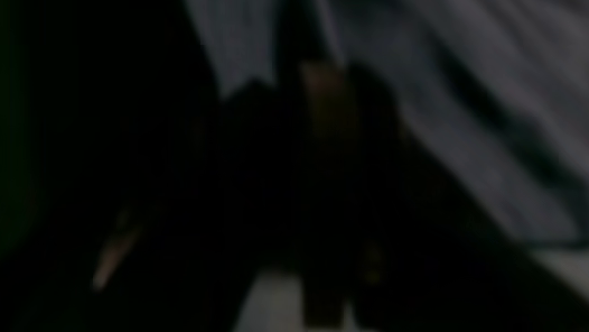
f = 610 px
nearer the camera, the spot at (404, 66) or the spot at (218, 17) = The spot at (218, 17)
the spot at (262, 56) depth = 121mm
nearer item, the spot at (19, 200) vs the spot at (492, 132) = The spot at (19, 200)
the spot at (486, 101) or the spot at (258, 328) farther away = The spot at (486, 101)
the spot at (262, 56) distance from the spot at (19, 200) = 52mm
